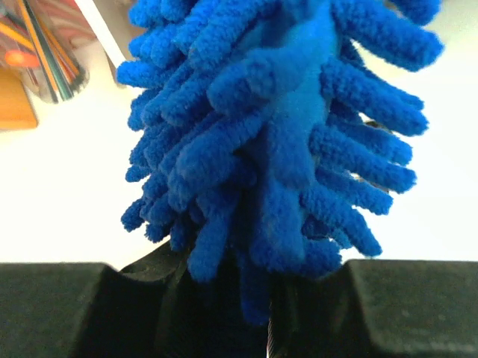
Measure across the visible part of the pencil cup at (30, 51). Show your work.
Physical span ≈ 7.6 cm
Opposite edges: (10, 67), (55, 34)
Span in the image = √((55 - 10)² + (67 - 34)²) = 56 px
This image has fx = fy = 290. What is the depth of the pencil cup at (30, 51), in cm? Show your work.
Distance from the camera = focal length · physical span / span in the image = 290 · 7.6 / 56 = 39.4 cm
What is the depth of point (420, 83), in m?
0.375
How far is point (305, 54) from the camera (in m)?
0.064
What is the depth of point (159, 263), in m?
0.078
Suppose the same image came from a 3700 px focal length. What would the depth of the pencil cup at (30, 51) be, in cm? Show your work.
Distance from the camera = focal length · physical span / span in the image = 3700 · 7.6 / 56 = 502.1 cm
